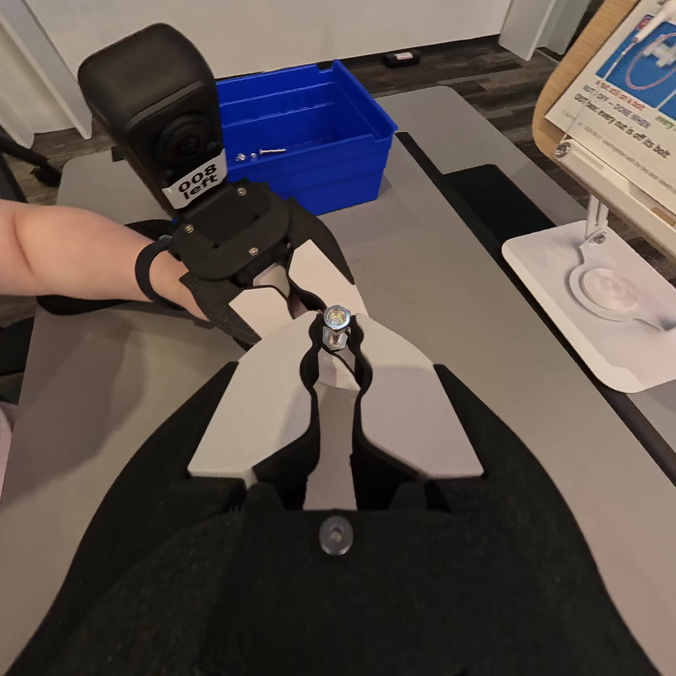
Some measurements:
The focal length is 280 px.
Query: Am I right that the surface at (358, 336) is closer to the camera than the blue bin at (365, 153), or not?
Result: Yes.
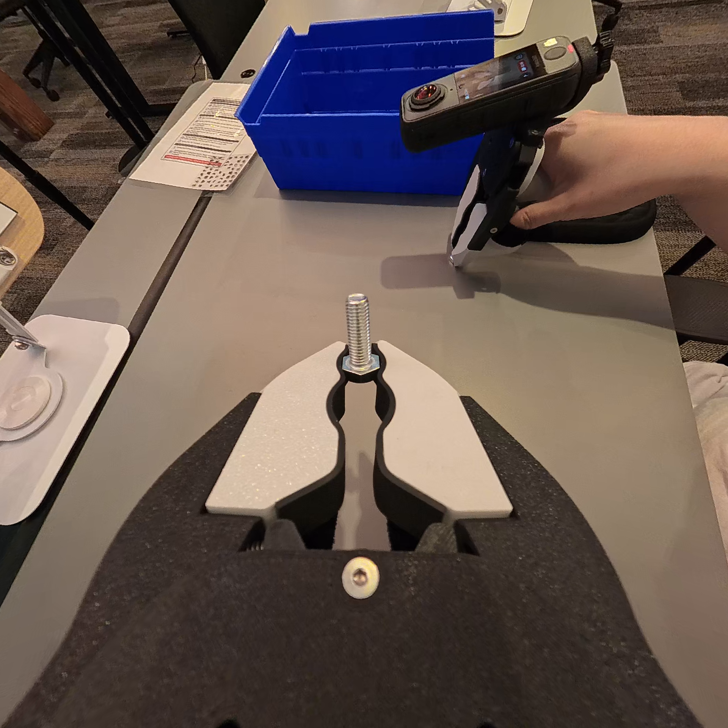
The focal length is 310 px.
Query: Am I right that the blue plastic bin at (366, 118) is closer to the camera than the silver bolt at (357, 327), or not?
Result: No.
